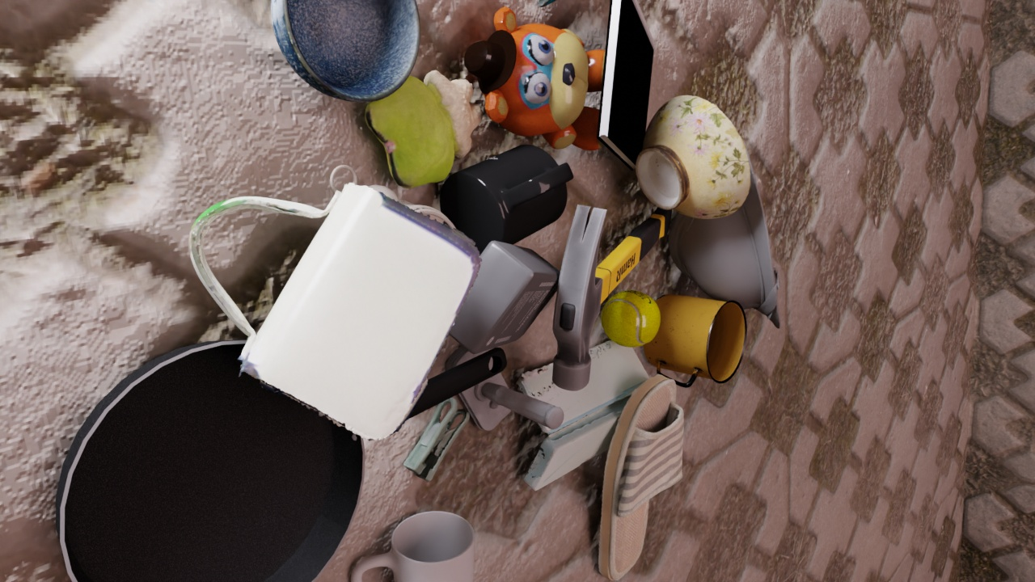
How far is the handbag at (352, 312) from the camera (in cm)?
49.7
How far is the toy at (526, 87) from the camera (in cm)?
68.7
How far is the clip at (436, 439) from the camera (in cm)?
67.4
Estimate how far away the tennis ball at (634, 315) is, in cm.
84.2
